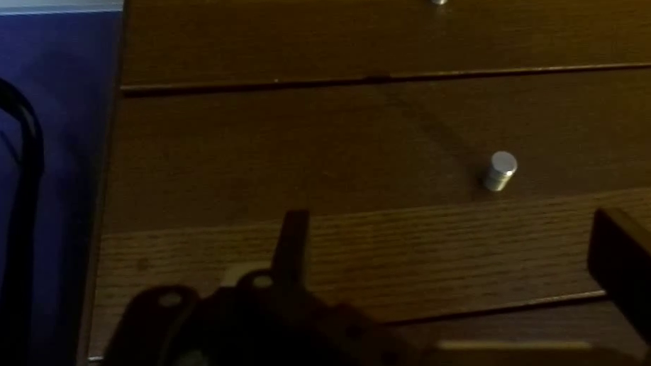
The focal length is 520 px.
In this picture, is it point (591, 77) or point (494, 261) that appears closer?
point (494, 261)

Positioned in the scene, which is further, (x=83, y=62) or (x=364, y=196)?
(x=83, y=62)

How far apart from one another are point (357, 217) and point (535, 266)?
0.254 ft

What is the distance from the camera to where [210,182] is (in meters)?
0.232

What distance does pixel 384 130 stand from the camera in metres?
0.248

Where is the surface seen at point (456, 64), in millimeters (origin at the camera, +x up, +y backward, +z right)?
(63, -269, 69)

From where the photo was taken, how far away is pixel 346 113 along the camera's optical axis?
0.252 m

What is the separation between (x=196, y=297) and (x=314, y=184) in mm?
124

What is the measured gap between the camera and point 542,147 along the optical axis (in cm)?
24.5

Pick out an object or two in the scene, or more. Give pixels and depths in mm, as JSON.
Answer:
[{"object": "silver knob", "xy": [500, 172], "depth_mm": 221}]

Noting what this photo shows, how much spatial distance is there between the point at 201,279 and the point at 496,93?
16.8cm

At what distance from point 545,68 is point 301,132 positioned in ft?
0.445

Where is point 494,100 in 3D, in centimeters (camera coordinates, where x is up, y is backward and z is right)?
(4.2, -25.8, 8.6)

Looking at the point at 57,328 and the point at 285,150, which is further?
the point at 57,328

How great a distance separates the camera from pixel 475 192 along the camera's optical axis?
233 mm

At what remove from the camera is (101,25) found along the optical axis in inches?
30.80

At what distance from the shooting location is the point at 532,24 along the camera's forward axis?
0.285m

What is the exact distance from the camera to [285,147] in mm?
241
